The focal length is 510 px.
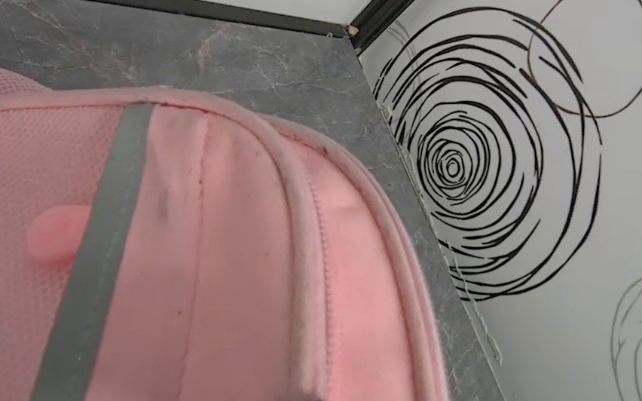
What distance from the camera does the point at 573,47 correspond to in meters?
0.51

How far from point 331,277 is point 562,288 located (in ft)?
1.60

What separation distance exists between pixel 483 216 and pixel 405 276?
0.50m

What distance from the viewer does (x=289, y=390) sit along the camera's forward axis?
0.10 m

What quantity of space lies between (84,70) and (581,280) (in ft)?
1.64

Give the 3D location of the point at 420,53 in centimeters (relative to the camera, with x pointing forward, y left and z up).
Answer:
(64.1, -12.7, 17.9)

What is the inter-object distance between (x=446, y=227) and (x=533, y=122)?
16.0 centimetres

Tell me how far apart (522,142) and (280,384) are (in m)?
0.51

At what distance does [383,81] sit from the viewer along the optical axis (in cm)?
68.8

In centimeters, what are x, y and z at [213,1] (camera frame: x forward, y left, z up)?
(53.2, 11.9, 20.6)

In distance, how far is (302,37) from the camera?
575 mm

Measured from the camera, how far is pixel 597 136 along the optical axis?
1.643 feet

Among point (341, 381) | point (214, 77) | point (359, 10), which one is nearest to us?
point (341, 381)

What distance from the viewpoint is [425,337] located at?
123 millimetres

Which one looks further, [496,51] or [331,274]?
[496,51]

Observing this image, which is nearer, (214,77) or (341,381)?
(341,381)

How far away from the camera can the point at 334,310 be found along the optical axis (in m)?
0.12

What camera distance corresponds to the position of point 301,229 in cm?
12.7

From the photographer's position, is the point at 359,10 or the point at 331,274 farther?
the point at 359,10

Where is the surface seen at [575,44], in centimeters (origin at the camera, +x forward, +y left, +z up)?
(50.5, -25.5, 14.9)

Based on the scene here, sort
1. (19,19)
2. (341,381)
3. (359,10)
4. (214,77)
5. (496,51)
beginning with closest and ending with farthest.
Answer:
(341,381) < (19,19) < (214,77) < (496,51) < (359,10)

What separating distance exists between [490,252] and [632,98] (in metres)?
0.21

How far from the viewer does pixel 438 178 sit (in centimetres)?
63.8
